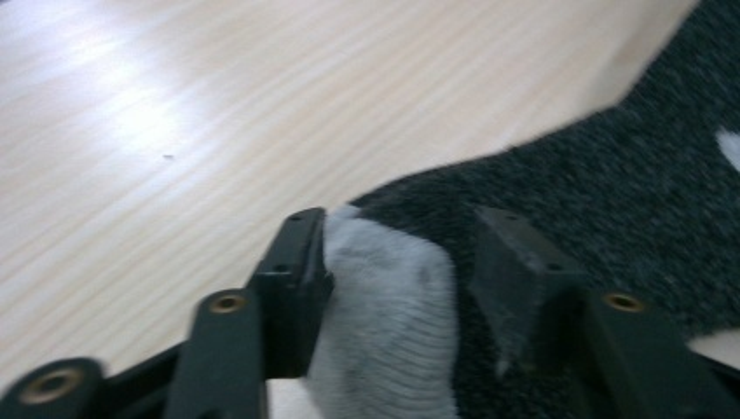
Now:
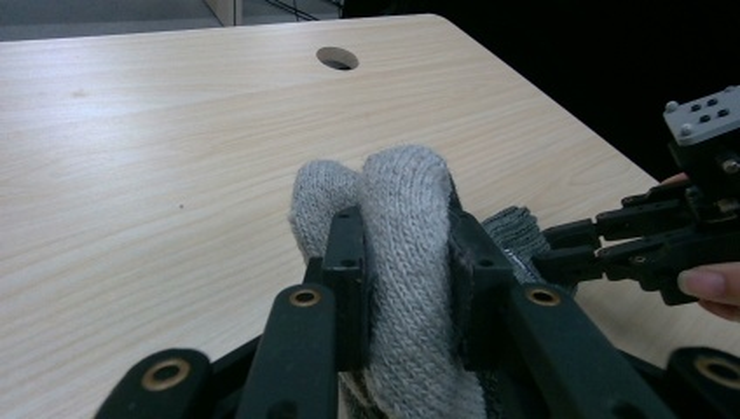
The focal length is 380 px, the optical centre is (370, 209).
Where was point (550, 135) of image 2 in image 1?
out of view
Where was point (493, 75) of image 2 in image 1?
out of view
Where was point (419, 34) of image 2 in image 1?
out of view
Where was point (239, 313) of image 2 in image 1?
hidden
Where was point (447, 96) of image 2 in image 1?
out of view
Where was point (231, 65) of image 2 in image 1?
out of view
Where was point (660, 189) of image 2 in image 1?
moved
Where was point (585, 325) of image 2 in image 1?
on the gripper
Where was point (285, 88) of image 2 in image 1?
out of view
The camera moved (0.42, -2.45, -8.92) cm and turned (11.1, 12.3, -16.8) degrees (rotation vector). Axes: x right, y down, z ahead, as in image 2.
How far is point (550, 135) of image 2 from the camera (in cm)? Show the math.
In image 1: out of view, so can't triangulate
Depth ≈ 46.0 cm
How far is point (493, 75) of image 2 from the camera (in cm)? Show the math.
In image 1: out of view, so can't triangulate
Depth ≈ 51.9 cm
